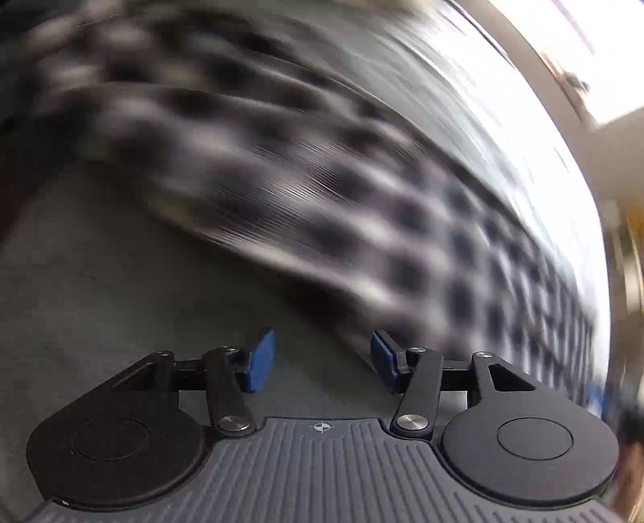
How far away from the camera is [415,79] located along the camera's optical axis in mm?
372

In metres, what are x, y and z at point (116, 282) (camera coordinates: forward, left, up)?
(0.147, 0.119, -0.008)

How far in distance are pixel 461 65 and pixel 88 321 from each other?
0.729 metres

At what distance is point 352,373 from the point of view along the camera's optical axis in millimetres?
203

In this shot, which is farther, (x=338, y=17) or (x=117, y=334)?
(x=338, y=17)

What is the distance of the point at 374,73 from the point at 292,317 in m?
0.324

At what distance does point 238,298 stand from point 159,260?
0.054 meters

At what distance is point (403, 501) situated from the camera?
0.040m

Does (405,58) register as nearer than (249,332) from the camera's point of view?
No

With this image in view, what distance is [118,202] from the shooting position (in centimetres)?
15.6

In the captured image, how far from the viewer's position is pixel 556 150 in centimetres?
75.2

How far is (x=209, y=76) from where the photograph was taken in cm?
20.9

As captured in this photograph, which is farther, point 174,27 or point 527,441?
point 174,27

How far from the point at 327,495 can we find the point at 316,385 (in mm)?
152

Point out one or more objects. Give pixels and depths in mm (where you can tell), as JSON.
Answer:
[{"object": "grey bedspread", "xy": [120, 290], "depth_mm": 147}, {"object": "plaid garment", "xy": [305, 193]}]

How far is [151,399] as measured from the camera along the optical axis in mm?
64

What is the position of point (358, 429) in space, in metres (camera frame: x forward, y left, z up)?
(0.061, -0.008, -0.036)

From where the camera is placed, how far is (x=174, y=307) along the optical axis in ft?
0.528
